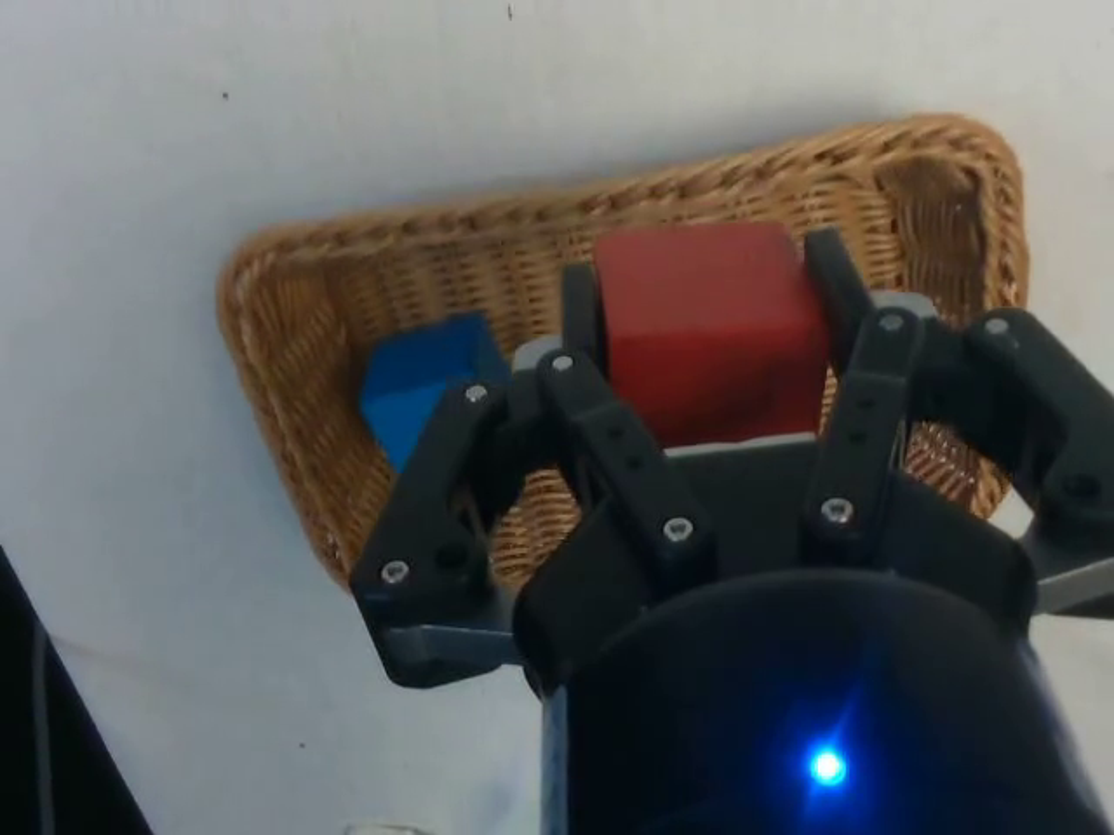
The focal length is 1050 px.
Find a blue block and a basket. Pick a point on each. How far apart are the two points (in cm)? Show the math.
Blue block: pixel (423, 392), depth ≈ 41.2 cm
Basket: pixel (277, 367), depth ≈ 41.6 cm
Difference across the image ≈ 5.9 cm
Depth difference = 41.6 - 41.2 = 0.4 cm
Total distance = sqrt(difference across the image^2 + depth difference^2) = sqrt(5.9^2 + 0.4^2) = 5.9 cm
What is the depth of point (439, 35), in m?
0.394
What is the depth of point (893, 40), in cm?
39.6
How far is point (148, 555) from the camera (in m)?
0.556
